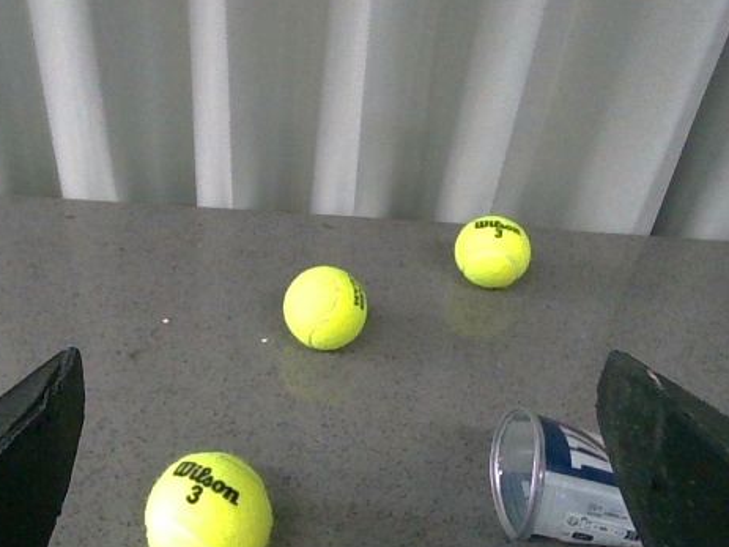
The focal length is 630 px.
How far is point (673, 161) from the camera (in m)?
0.65
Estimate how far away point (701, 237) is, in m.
0.72
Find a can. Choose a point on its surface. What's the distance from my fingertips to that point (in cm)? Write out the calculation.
Where the fingertips would meet: pixel (333, 376), depth ~ 10.2 cm
Can: pixel (553, 483), depth ~ 33.0 cm
Forward = object depth - fingertip depth = 33.0 - 10.2 = 22.8 cm
Right of the fingertips ~ 13.7 cm
Down from the fingertips ~ 10.5 cm
Straight-line distance = sqrt(forward**2 + right**2 + down**2) = sqrt(22.8**2 + 13.7**2 + 10.5**2) = 28.6 cm
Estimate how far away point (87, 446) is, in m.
0.42
